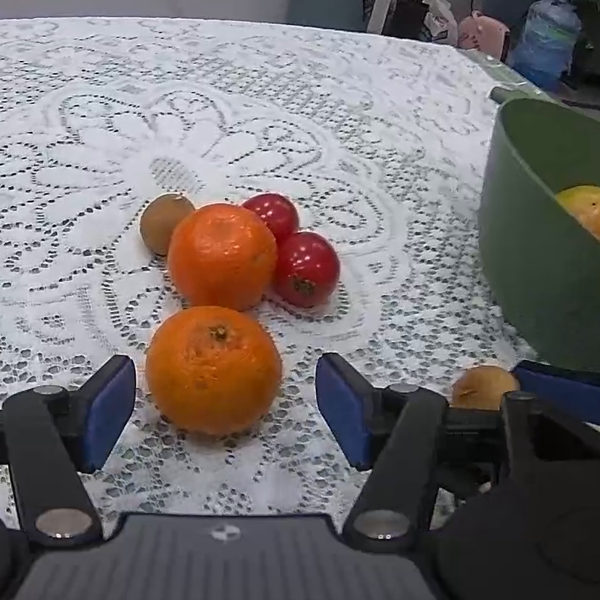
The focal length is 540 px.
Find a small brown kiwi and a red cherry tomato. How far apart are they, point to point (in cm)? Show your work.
Small brown kiwi: at (163, 212), depth ≈ 23.4 cm
Red cherry tomato: at (308, 261), depth ≈ 21.9 cm
Difference in the image plane ≈ 6.4 cm
Depth difference = 23.4 - 21.9 = 1.5 cm
Total distance = √(difference in the image plane² + depth difference²) = √(6.4² + 1.5²) = 6.6 cm
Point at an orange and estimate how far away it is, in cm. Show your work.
Pixel: (212, 363)
Edges: (146, 358), (280, 382)
Span in the image = √((280 - 146)² + (382 - 358)²) = 136 px
Real span ≈ 4.4 cm
Distance = focal length × real span / span in the image = 540 × 4.4 / 136 = 17.5 cm
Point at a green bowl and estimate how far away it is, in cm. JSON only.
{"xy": [570, 294], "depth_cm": 18.5}
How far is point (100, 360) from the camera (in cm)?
19.3
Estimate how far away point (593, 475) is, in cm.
5.7
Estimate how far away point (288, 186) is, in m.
0.31
